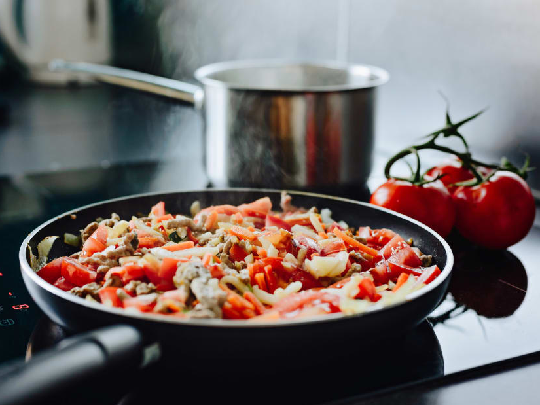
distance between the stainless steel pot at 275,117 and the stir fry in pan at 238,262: 8 inches
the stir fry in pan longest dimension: 10 inches
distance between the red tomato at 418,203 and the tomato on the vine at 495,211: 2 inches
